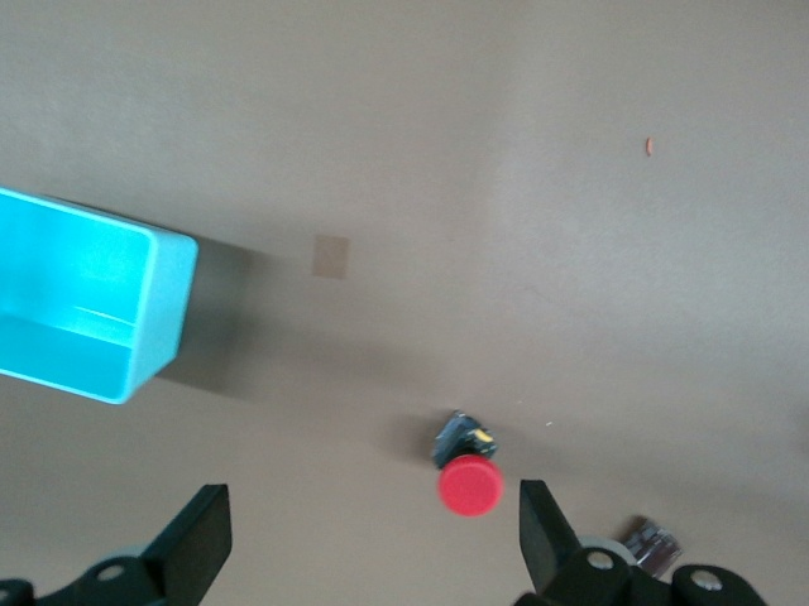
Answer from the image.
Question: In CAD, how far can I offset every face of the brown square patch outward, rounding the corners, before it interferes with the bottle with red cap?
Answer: 0.126 m

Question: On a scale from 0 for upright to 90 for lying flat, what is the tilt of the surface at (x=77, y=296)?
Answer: 89°

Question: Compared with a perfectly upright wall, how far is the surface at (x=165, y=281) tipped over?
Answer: 6°

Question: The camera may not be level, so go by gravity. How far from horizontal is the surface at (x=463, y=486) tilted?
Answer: 2°

